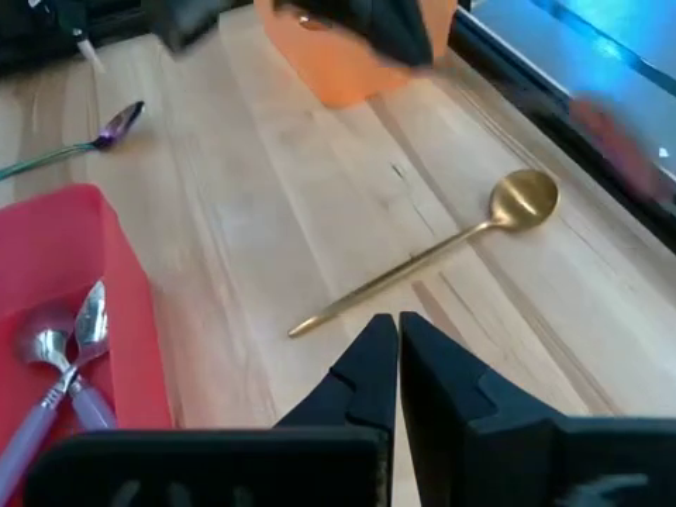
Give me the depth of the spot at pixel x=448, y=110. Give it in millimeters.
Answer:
347 mm
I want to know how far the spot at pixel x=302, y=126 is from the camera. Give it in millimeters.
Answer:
358 mm
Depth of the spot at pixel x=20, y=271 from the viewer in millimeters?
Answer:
265 mm
